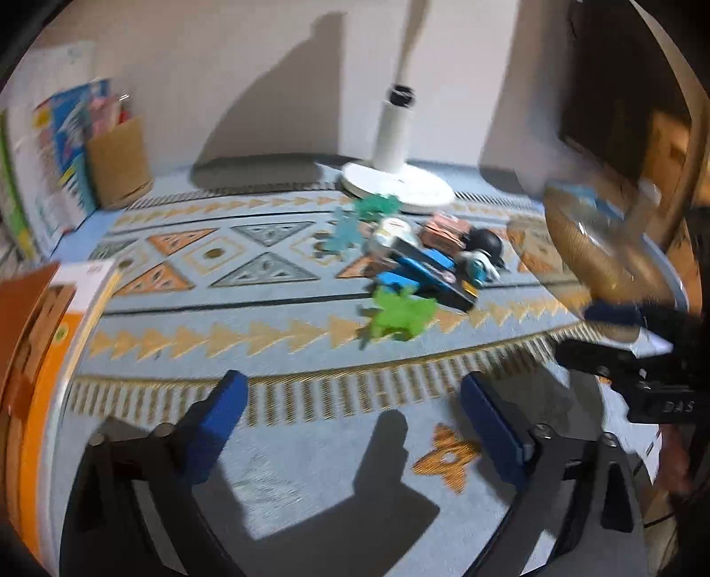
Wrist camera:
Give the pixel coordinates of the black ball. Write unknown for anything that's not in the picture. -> (486, 242)
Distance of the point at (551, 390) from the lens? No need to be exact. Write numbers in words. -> One hundred fifty-three millimetres
